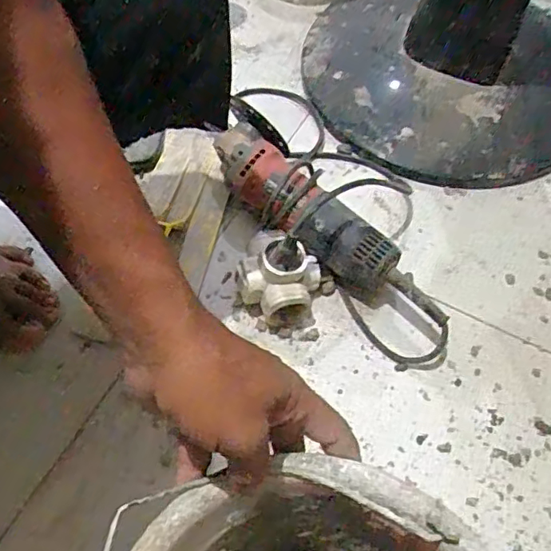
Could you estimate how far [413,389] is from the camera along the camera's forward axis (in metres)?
0.553

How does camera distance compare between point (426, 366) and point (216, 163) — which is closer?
point (426, 366)

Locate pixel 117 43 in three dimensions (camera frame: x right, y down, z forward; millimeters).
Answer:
(-119, -176, 436)

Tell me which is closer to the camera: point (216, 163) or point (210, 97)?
point (210, 97)

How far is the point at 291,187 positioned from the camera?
22.73 inches

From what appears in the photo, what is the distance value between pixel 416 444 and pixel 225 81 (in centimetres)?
35.8

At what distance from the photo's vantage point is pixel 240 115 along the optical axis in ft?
2.090

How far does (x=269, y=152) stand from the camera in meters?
0.603

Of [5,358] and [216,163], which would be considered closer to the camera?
[5,358]

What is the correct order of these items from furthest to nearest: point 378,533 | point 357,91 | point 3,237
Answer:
point 357,91 > point 3,237 > point 378,533

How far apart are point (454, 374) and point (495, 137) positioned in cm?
29.9

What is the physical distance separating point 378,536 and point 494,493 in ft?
0.544

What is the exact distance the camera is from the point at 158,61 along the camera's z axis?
43.8cm

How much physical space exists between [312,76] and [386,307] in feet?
1.087

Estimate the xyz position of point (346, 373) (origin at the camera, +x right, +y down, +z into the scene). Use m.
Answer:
(0.070, 0.096, 0.563)

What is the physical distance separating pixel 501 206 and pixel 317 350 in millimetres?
280

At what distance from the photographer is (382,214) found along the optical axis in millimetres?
657

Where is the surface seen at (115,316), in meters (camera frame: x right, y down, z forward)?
(-0.085, 0.022, 0.304)

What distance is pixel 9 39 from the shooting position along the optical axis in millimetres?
255

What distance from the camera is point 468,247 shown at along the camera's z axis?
0.630m

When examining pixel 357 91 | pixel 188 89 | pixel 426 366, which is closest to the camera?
pixel 188 89

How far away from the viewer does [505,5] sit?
0.687 metres

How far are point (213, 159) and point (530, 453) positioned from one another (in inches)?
17.45
